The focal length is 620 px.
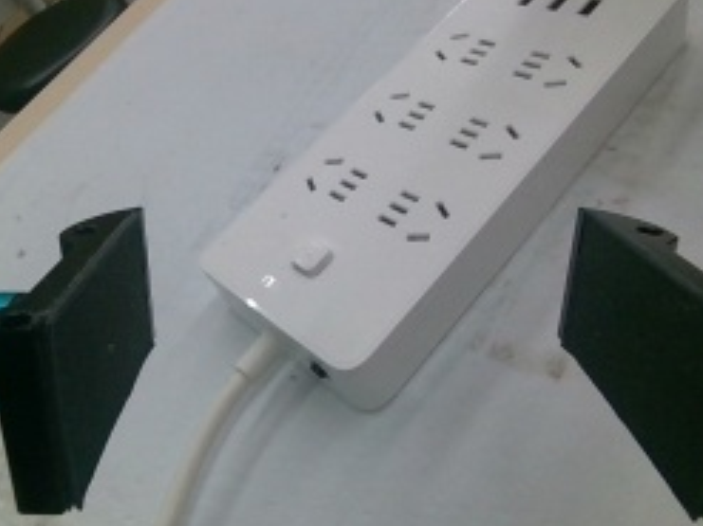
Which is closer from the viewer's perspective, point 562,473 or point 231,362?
point 562,473

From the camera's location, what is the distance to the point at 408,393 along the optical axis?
0.211 metres

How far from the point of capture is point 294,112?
1.064 feet

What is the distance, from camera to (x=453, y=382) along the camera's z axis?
0.687 ft

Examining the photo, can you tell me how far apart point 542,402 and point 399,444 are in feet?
0.151

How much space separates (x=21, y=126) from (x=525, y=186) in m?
0.385

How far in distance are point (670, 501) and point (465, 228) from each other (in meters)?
0.096

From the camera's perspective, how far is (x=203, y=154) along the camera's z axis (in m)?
0.327

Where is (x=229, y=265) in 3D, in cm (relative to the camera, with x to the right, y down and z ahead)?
(-4.6, 0.1, 22.9)

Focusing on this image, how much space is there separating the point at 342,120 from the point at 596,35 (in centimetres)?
10.5

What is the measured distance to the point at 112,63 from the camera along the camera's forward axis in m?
0.423

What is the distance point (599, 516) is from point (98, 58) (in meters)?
0.457

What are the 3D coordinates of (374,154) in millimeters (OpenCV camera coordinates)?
(8, -42, 243)

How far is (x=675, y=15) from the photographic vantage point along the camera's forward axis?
0.824 ft

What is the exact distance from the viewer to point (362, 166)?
0.241 m

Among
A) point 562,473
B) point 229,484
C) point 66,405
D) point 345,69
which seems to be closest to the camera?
point 66,405

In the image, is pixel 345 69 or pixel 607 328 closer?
pixel 607 328

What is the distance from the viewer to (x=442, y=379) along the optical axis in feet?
0.692

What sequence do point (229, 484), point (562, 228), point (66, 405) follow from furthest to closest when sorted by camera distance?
point (562, 228) → point (229, 484) → point (66, 405)

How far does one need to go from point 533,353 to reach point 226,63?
10.51 inches

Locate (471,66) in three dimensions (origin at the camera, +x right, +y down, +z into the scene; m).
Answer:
(0.049, -0.082, 0.258)

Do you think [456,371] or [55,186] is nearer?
[456,371]

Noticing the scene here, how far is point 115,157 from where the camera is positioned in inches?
13.77
